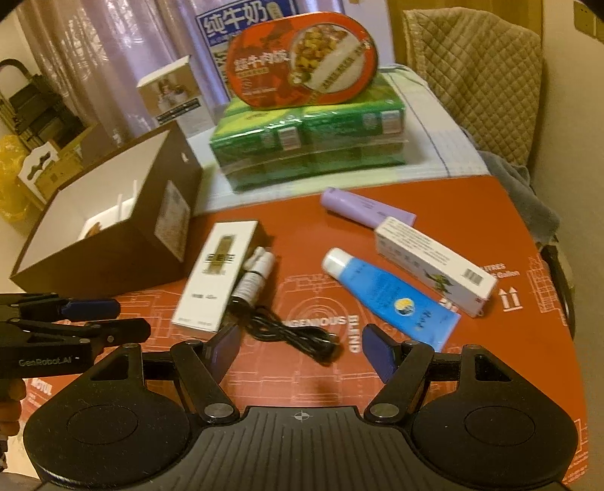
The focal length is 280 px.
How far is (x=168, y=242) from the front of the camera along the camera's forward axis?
32.5 cm

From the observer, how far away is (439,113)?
1.436 ft

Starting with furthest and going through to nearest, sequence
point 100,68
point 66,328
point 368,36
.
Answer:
point 100,68, point 368,36, point 66,328

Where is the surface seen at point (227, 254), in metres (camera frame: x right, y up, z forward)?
(-0.081, 0.007, 0.302)

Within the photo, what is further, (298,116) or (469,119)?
(469,119)

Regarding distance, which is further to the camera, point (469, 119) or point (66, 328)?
point (469, 119)

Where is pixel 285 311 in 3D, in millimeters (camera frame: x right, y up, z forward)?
(-17, -51, 286)

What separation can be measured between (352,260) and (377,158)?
17.7cm

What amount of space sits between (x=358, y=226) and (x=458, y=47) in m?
0.584

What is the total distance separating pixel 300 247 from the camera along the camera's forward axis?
0.331 m

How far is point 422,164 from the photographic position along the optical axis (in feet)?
1.197

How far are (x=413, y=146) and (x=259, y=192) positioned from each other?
25.0cm

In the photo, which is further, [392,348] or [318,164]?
[318,164]

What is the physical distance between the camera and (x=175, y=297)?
332 mm

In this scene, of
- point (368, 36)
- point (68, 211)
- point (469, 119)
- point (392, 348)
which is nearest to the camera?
point (392, 348)

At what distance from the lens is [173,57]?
1.146 m

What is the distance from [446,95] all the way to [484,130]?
0.169 meters

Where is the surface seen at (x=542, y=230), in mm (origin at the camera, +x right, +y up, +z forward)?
(615, 79, 525)

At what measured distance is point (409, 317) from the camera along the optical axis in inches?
9.57

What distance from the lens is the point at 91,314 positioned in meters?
0.196

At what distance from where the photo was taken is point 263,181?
0.403 meters

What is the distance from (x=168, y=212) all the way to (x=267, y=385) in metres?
0.248

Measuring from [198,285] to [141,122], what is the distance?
1.780 m
